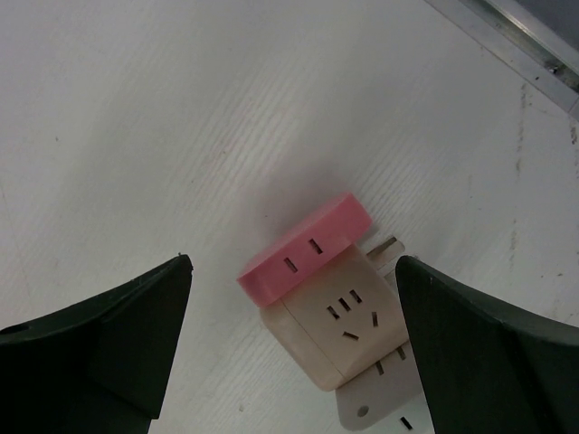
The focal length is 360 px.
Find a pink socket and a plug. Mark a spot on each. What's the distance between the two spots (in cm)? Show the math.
Pink socket: pixel (332, 228), depth ≈ 16.7 cm
Plug: pixel (327, 305), depth ≈ 17.2 cm
Offset in the image plane ≈ 3.7 cm
Depth offset = 17.2 - 16.7 = 0.5 cm
Total distance = √(offset in the image plane² + depth offset²) = √(3.7² + 0.5²) = 3.7 cm
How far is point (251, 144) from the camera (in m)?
0.205
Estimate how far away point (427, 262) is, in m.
0.216
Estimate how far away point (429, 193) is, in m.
0.209
